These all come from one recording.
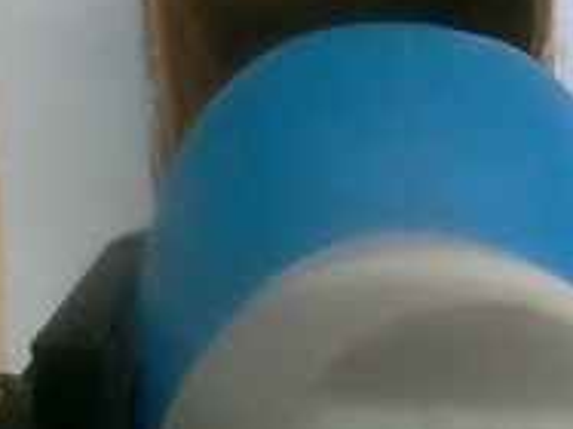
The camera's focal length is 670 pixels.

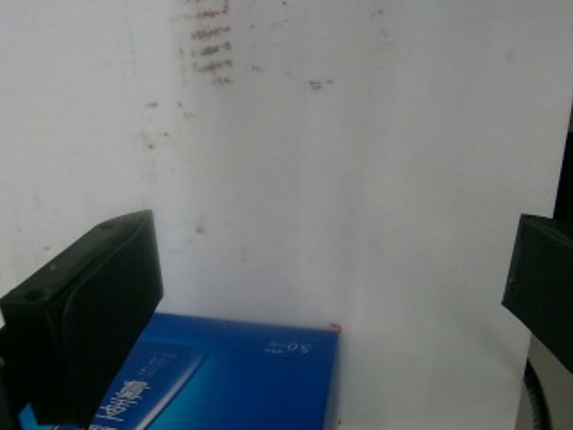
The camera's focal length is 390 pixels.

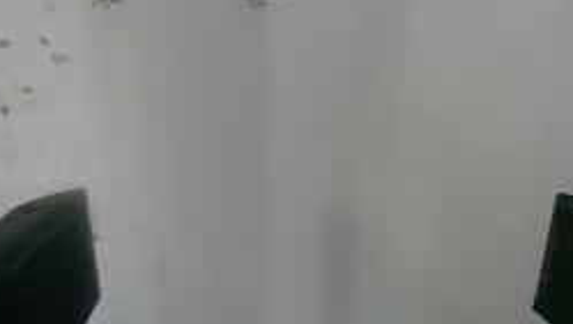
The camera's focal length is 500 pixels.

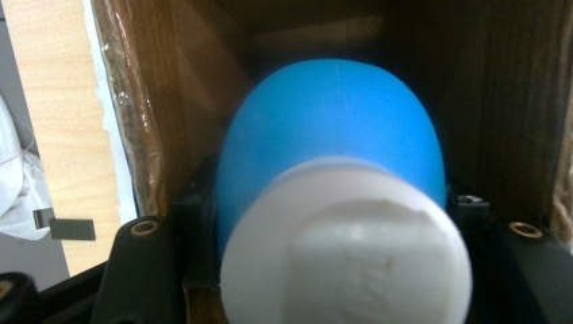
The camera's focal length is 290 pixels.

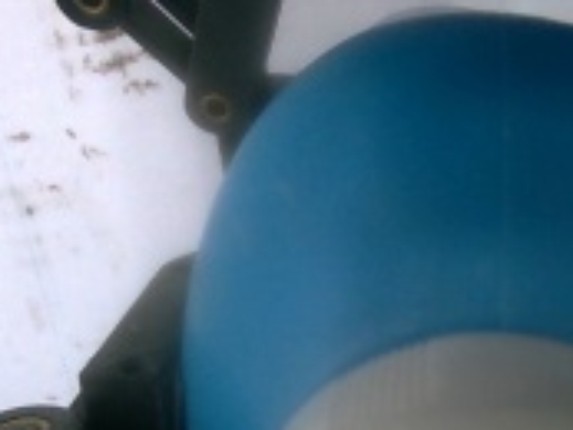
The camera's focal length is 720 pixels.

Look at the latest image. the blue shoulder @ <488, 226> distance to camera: 0.065 metres
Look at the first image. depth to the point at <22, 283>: 0.359 metres
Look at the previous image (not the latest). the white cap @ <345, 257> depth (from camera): 0.052 metres
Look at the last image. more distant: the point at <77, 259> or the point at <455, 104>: the point at <77, 259>
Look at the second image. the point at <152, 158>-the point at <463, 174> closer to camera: the point at <463, 174>
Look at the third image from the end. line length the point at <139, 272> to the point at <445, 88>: 0.177 metres
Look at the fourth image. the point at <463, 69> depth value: 0.099 metres
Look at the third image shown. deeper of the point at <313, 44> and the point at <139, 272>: the point at <139, 272>
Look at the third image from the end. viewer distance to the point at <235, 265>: 0.252 metres
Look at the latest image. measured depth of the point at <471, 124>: 0.068 metres
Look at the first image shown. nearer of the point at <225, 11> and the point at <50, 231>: the point at <225, 11>
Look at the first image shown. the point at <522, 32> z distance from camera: 0.169 metres
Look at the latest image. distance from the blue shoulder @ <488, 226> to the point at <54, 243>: 0.288 metres
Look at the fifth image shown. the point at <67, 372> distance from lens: 0.347 metres
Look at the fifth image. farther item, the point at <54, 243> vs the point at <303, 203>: the point at <54, 243>
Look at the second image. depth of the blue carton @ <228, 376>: 0.272 metres
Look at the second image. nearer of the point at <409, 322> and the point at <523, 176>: the point at <523, 176>
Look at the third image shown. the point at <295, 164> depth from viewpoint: 0.237 metres
